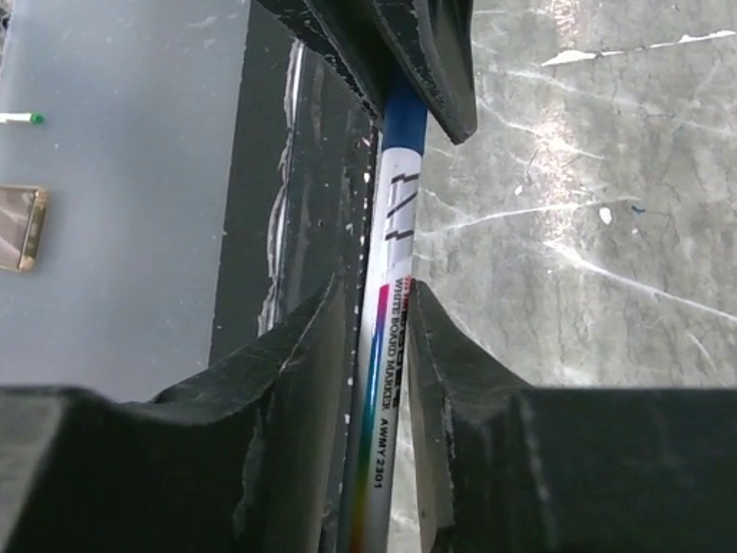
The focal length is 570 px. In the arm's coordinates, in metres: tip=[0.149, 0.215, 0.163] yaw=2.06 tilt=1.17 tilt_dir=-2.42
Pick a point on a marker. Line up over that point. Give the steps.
Marker: at (360, 543)
Spot straight below the gripper: (536, 326)
Gap right in the image ≈ 0.008 m (measured in the arm's xy plane; from this camera angle, the point appears left of the landing spot)
Gap up in the image ≈ -0.054 m
Image right, in the arm's axes = (cos(yaw), sin(yaw)) = (cos(2.06), sin(2.06)) = (-0.470, 0.883)
Image up, in the arm's axes = (-sin(yaw), cos(yaw)) = (-0.883, -0.470)
Move = gap right · image right + gap up · image up = 0.008 · (-0.470, 0.883) + (-0.054) · (-0.883, -0.470) = (0.044, 0.032) m
Target = tip + move = (0.149, 0.215) + (0.044, 0.032) = (0.193, 0.247) m
Distance to move = √(0.044² + 0.032²) = 0.054 m
Already lined up (within 0.02 m)? 0.054 ≥ 0.02, so no
